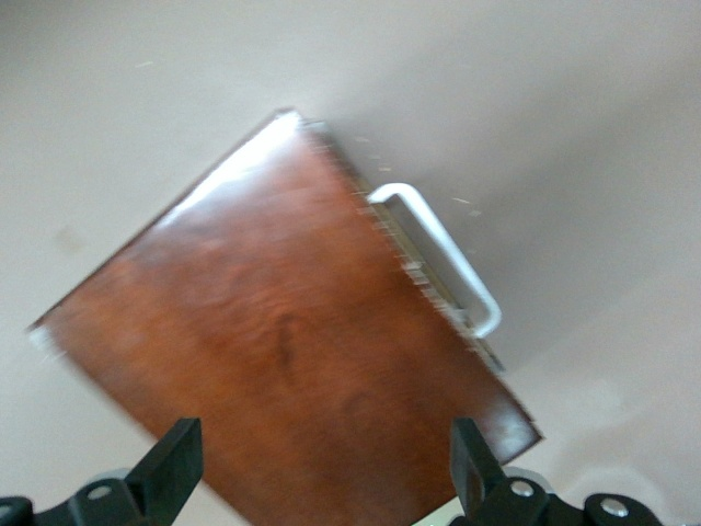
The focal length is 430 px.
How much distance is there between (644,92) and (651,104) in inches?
0.65

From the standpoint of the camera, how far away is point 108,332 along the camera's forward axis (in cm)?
32.3

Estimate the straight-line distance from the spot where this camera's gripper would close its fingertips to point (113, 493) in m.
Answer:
0.08

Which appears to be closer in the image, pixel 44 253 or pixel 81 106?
pixel 81 106

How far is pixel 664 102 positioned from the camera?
0.49 meters

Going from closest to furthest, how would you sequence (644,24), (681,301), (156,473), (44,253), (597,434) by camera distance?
(156,473), (644,24), (44,253), (681,301), (597,434)

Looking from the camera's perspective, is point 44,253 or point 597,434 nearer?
point 44,253

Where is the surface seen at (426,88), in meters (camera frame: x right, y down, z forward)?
(0.082, -0.203, 0.479)

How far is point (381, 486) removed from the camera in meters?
0.37

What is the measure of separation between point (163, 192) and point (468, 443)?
0.48 meters

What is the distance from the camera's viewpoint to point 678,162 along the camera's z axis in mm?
511

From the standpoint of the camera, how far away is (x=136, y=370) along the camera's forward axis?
0.33 m

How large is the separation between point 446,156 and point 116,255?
36.3 cm

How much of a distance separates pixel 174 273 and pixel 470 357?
0.778 feet

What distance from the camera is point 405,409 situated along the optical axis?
1.150 ft

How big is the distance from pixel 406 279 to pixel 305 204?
0.308 feet

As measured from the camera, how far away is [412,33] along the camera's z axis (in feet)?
1.52

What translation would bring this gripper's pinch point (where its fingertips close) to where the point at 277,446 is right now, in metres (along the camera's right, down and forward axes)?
(-0.054, 0.088, 0.191)

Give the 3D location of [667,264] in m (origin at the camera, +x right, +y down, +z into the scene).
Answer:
(0.407, -0.004, 0.546)

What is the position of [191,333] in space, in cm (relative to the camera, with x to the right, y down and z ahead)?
(-12.5, 5.1, 32.5)

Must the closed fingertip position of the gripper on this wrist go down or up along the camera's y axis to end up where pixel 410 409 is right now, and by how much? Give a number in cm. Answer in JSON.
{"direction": "down", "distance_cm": 5.5}

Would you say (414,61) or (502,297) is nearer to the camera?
(414,61)

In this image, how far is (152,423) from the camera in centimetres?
34.5

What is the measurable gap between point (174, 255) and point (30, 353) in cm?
39.8

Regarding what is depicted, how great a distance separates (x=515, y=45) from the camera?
1.540ft

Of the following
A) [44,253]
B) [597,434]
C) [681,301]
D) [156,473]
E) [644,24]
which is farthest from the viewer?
[597,434]

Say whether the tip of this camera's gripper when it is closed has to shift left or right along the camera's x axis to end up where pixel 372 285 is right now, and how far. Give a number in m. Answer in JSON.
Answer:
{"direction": "right", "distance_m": 0.025}
